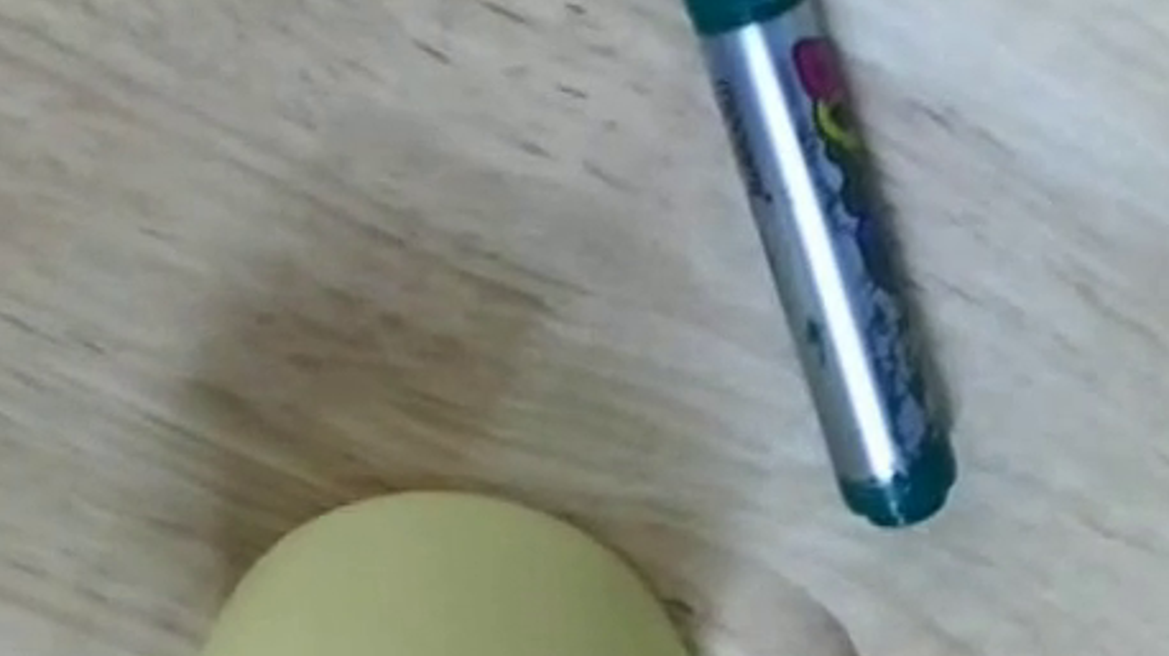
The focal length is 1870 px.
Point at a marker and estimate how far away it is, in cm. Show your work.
Pixel: (807, 151)
Edge pixels: (736, 160), (857, 122)
Apparent span = √((857 - 736)² + (160 - 122)²) = 127 px
Real span ≈ 1.9 cm
Depth = focal length · real span / apparent span = 1870 · 1.9 / 127 = 28.0 cm
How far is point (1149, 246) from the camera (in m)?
0.295
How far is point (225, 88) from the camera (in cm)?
28.2
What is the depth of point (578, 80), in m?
0.281
